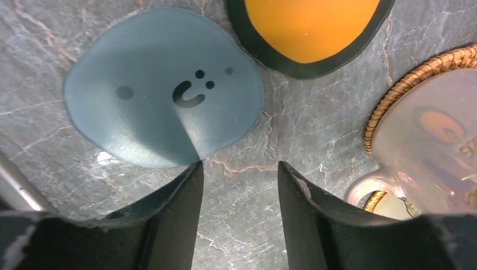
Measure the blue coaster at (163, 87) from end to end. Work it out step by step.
Physical size ≈ 8.2 cm
Edge pixels: (103, 148), (229, 35)
Size in pixels = sqrt((229 - 103)^2 + (148 - 35)^2) = 169 px
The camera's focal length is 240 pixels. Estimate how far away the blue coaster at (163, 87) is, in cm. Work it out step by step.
Depth = focal length * physical size / size in pixels = 240 * 8.2 / 169 = 11.6 cm
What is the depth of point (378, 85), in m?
0.154
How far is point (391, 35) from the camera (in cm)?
13.1
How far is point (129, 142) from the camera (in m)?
0.123
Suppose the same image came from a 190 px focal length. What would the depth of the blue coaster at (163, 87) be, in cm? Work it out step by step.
Depth = focal length * physical size / size in pixels = 190 * 8.2 / 169 = 9.2 cm
